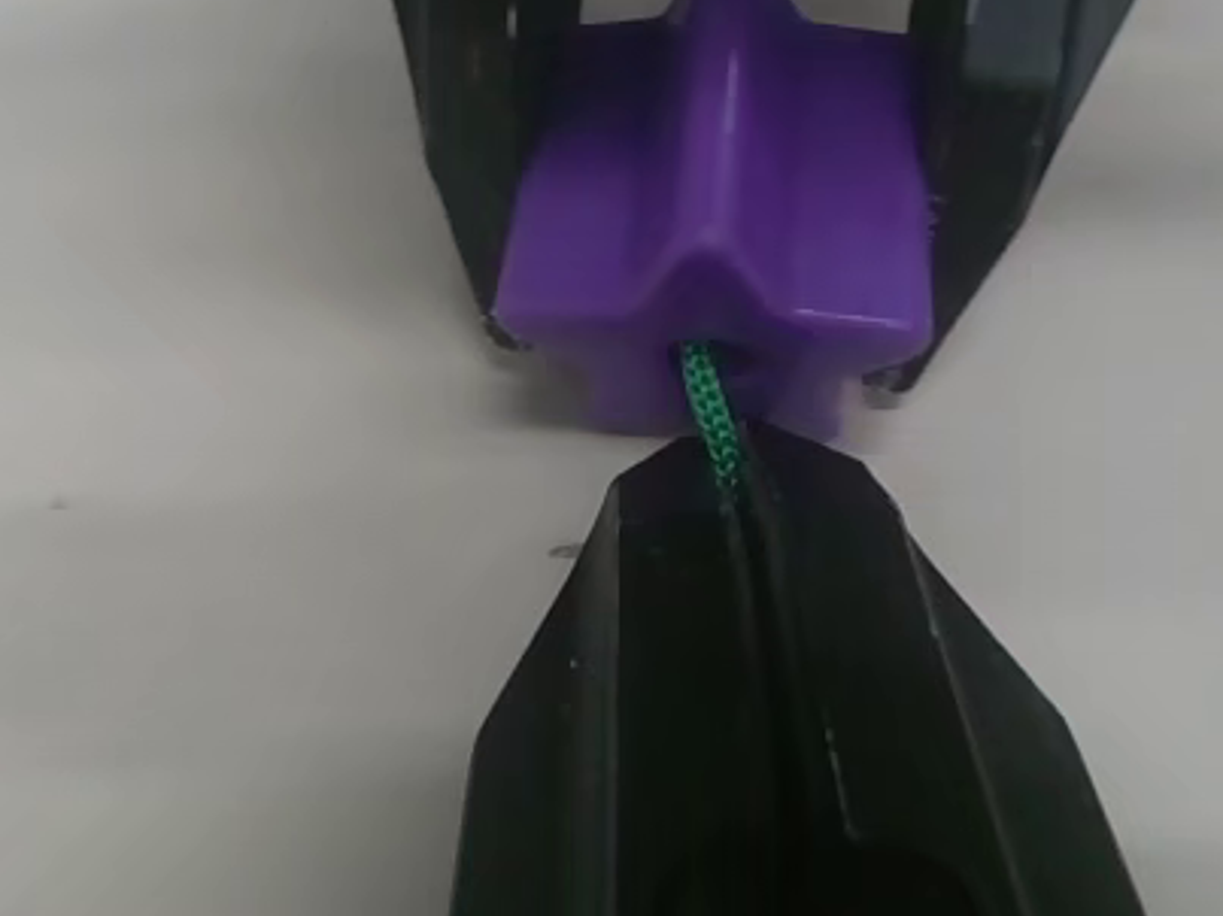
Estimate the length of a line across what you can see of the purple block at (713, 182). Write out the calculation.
True span ≈ 3.1 cm
Endpoints: (524, 176), (928, 189)
Span in pixels = √((928 − 524)² + (189 − 176)²) = 404 px
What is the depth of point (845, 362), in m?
0.088
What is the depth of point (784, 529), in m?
0.078
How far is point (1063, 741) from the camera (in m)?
0.067
